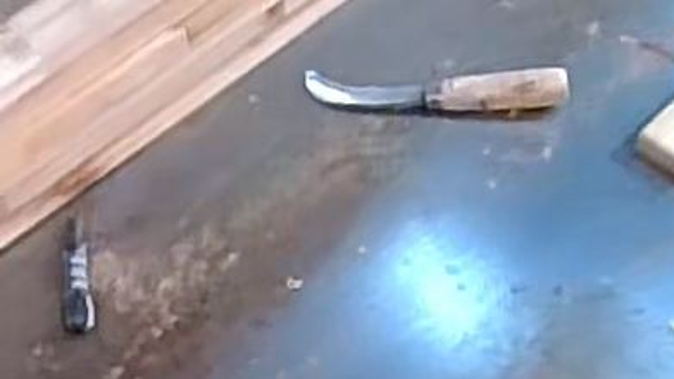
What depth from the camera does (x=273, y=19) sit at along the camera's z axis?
33.39 inches

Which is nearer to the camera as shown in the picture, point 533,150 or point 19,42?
point 19,42

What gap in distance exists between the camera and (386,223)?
0.784 meters

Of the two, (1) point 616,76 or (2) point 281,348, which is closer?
(2) point 281,348

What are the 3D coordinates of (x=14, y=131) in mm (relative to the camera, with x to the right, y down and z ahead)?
(-199, -36, 723)

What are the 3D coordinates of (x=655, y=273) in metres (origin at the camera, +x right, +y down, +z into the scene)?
(0.200, 0.053, 0.753)

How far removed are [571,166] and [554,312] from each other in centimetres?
11.0

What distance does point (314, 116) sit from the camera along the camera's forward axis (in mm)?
836

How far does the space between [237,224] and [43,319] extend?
13.9cm

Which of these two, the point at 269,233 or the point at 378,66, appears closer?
the point at 269,233

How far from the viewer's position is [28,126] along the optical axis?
2.392 feet

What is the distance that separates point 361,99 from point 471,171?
9.9 centimetres

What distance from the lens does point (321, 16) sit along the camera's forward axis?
2.903ft

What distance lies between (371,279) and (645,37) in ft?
0.913

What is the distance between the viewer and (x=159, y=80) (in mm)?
797

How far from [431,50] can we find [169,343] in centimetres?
29.5

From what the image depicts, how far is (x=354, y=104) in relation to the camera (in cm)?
84.0

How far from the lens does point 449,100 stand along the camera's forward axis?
2.693 ft

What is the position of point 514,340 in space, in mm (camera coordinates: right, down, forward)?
(109, 93, 733)

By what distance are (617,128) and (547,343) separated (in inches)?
6.71

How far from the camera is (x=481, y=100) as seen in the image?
812 mm
